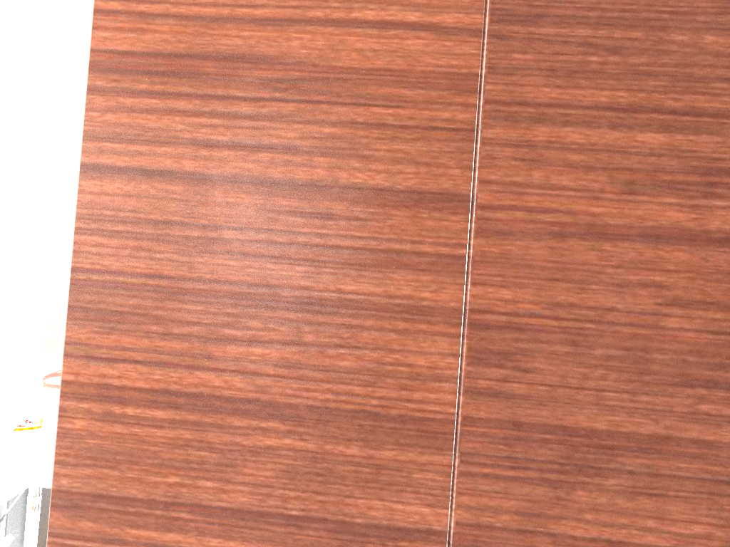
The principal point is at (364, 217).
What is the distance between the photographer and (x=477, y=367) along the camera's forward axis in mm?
753

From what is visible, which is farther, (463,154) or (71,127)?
(71,127)

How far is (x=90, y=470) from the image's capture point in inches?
31.1

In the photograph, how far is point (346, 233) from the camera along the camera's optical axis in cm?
77

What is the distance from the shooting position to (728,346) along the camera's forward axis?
0.73 metres

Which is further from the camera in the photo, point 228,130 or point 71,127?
point 71,127

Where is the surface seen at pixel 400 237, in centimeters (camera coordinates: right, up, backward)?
(4, -2, -77)

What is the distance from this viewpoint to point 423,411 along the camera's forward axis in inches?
29.8

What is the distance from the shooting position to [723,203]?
0.74 m

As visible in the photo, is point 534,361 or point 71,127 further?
point 71,127

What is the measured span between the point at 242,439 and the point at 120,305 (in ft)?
0.74

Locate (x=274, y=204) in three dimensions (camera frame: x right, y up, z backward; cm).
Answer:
(-11, 2, -78)

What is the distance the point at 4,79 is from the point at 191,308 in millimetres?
5245

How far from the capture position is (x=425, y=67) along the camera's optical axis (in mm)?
771

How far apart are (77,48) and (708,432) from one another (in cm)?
421

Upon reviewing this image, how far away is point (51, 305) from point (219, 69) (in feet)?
16.0

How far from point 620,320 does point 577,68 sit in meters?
0.31

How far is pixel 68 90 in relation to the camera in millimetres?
5007

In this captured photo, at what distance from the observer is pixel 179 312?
79 cm

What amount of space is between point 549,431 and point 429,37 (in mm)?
494

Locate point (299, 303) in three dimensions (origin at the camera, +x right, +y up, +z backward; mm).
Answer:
(-81, -105, -774)
